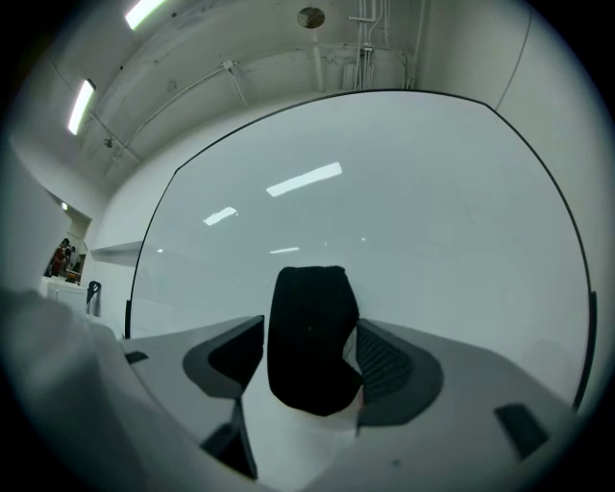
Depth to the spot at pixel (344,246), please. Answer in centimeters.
Close to 14.0 centimeters.

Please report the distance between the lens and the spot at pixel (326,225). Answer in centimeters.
I'd estimate 15.4 centimeters.

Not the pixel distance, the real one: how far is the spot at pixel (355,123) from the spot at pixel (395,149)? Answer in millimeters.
They're about 103 millimeters apart.

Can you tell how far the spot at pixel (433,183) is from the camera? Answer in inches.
It's roughly 5.2 inches from the lens.

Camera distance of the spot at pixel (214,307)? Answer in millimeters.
160 millimeters, roughly.

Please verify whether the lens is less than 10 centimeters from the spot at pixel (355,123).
Nope.

